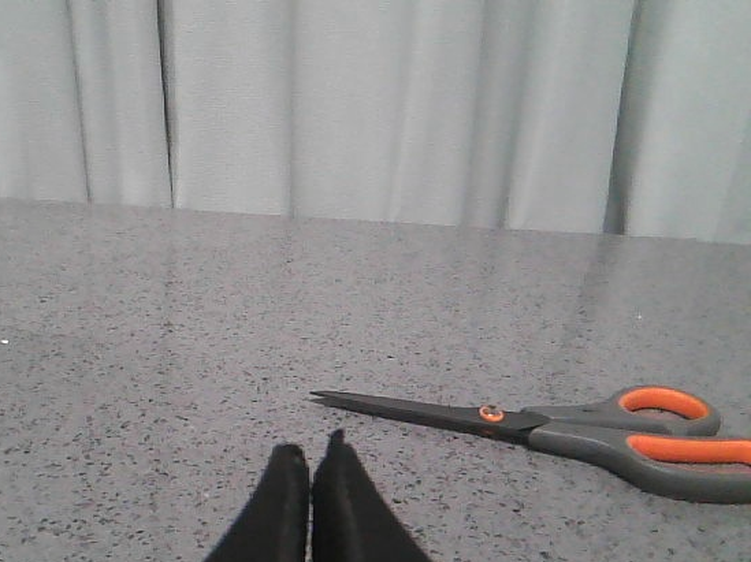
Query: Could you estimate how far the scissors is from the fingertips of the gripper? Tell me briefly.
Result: Close to 229mm.
